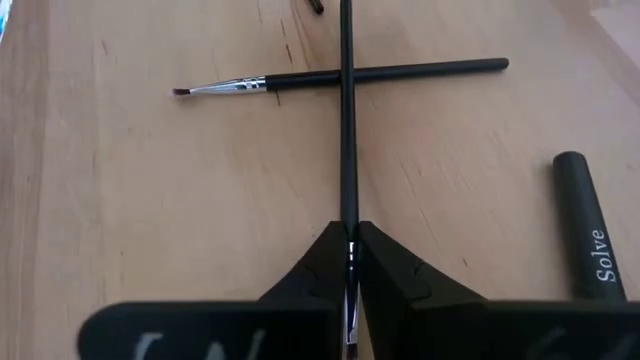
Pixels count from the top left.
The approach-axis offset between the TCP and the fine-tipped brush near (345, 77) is 2.5 cm.
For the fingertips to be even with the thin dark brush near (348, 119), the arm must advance 1.5 cm.
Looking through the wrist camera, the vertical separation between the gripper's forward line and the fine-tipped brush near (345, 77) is 5.1 cm up.
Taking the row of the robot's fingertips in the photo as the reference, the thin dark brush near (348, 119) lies above it.
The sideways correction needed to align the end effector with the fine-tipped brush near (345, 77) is 0.2 cm to the left.
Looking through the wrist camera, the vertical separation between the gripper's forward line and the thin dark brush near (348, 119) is 3.8 cm up.
